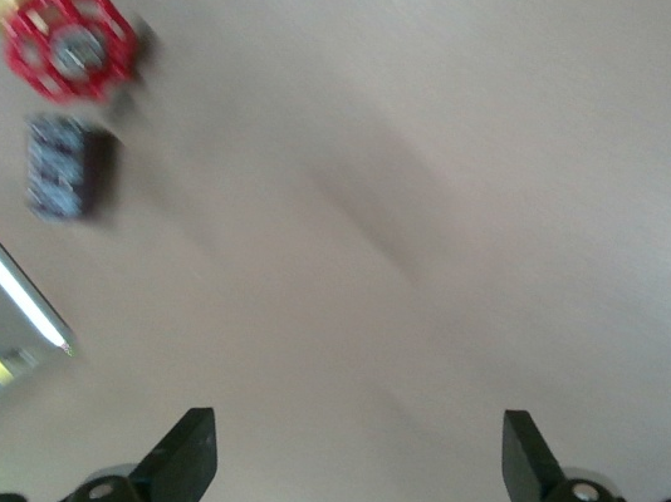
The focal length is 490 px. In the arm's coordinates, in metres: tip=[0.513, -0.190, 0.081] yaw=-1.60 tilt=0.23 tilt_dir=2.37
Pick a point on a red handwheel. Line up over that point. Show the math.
Red handwheel: pixel (72, 45)
Going straight down, the gripper lands at: (396, 328)
Gap right in the image ≈ -0.129 m
Gap up in the image ≈ 0.136 m
Image right, in the arm's axes = (cos(yaw), sin(yaw)) = (cos(-1.60), sin(-1.60)) = (-0.029, -1.000)
Image up, in the arm's axes = (-sin(yaw), cos(yaw)) = (1.000, -0.029)
Move = gap right × image right + gap up × image up = -0.129 × (-0.029, -1.000) + 0.136 × (1.000, -0.029) = (0.140, 0.125) m
Goal = tip + move = (0.513, -0.190) + (0.140, 0.125) = (0.653, -0.065) m
Length of the move = √(0.140² + 0.125²) = 0.188 m
Lined up before moving (within 0.02 m)? 0.188 ≥ 0.02, so no
